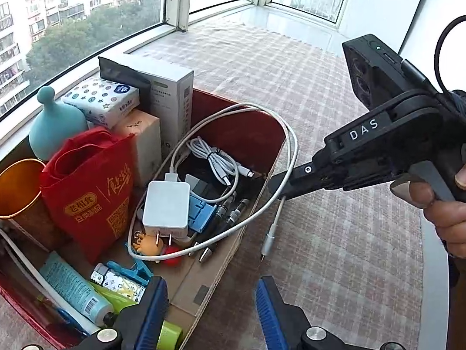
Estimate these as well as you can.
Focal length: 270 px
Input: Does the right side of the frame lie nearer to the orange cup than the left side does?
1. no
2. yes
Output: 1.
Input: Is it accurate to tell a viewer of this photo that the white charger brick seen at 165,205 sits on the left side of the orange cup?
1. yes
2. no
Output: 2.
